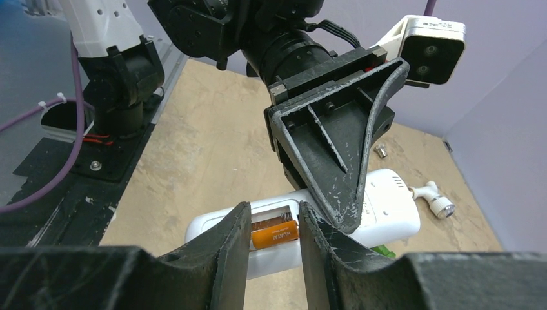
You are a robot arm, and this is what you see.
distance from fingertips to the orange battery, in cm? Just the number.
1.8
